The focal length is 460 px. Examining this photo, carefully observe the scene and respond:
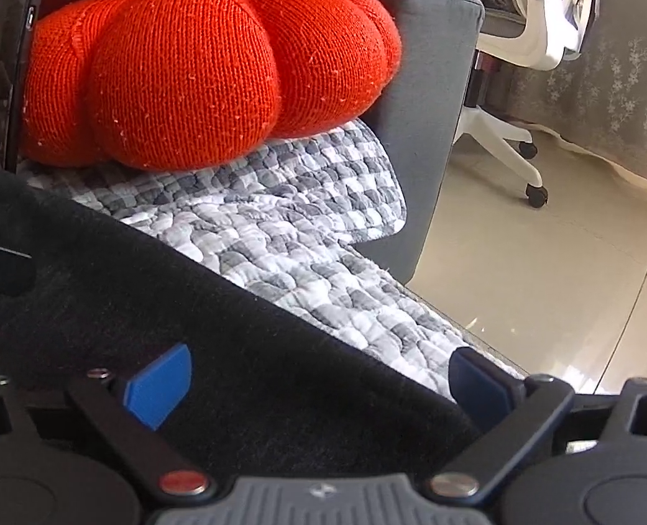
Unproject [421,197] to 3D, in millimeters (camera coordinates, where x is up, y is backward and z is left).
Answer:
(90, -635, -136)

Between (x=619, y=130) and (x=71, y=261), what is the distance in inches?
66.36

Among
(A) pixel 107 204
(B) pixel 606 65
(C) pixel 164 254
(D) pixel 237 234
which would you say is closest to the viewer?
(C) pixel 164 254

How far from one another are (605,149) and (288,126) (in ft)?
5.025

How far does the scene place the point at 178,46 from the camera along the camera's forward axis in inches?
9.43

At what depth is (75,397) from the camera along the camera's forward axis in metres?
0.076

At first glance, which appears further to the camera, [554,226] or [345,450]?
[554,226]

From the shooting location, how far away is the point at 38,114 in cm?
24.4

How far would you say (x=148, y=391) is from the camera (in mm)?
102

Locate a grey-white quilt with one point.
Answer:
(284, 212)

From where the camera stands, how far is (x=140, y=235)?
0.668 ft

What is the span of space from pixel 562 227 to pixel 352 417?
3.654ft

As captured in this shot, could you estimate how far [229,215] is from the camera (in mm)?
277

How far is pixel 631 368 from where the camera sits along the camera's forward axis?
73.6 cm

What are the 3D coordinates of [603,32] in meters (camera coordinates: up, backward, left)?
(0.766, -1.221, -0.957)

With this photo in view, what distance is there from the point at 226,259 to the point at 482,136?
112.2 cm

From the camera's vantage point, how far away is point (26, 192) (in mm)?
213

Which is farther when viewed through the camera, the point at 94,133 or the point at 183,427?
the point at 94,133
